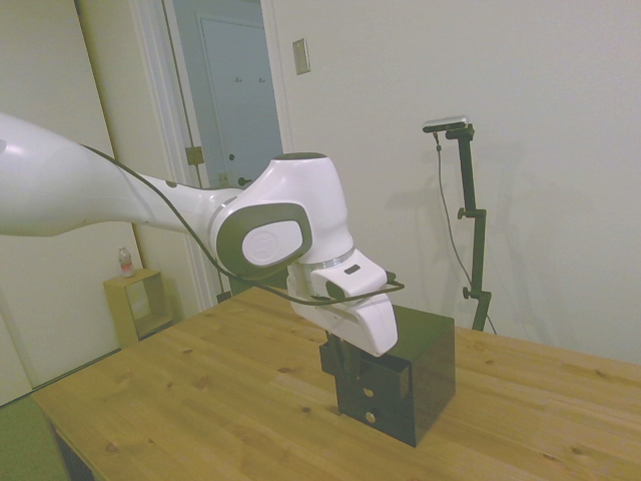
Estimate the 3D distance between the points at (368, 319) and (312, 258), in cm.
9.9
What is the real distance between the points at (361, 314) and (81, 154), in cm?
33.4
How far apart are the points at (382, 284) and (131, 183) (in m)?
0.320
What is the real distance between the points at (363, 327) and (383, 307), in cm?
3.6
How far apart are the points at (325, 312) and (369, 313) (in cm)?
9.9
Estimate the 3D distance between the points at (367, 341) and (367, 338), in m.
0.005
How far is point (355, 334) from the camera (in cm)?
50.8
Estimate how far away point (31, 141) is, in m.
0.334
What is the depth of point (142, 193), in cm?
47.5
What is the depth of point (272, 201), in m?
0.444
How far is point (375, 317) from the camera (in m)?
0.470
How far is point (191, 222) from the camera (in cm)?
51.9
